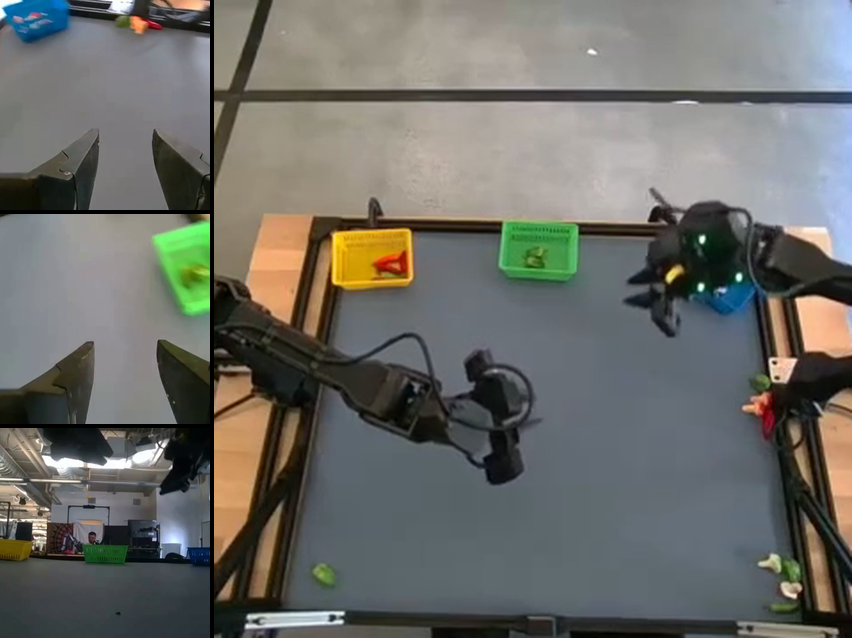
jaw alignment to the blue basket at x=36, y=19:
18.2 centimeters left, then 10.0 centimeters up
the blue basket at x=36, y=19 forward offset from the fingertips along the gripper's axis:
39.5 centimeters
